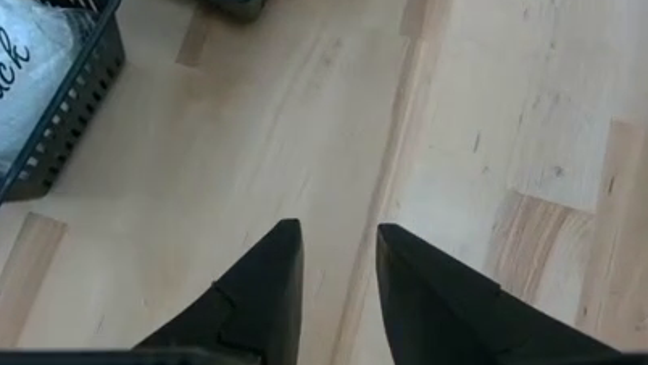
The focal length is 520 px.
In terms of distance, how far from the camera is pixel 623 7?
270mm

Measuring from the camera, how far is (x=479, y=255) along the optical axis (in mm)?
247

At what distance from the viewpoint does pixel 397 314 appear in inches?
3.63

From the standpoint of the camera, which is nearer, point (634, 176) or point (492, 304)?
point (492, 304)

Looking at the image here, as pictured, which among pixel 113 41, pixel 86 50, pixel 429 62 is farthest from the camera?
pixel 429 62

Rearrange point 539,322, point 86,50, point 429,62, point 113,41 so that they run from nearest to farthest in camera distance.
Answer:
point 539,322 < point 86,50 < point 113,41 < point 429,62

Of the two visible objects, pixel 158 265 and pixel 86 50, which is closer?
pixel 86 50

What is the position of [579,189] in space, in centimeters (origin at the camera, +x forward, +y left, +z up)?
(25.2, -11.9, -0.3)

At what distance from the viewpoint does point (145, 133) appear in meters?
0.261

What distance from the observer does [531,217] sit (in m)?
0.250

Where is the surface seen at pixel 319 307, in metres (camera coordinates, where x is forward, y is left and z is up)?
(0.244, 0.002, -0.057)

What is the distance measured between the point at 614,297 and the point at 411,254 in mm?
195

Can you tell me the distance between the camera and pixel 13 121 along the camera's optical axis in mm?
203

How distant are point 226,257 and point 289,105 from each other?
0.081 metres

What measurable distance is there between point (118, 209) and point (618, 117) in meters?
0.248

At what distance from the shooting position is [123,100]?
264 millimetres

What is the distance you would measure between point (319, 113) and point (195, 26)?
8.3 cm

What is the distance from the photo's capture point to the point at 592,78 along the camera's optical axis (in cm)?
26.3

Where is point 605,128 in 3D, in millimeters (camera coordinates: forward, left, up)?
(258, -135, 26)

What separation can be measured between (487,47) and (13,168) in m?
0.227

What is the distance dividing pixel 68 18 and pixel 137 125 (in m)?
0.062

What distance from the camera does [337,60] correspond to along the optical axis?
10.50 inches
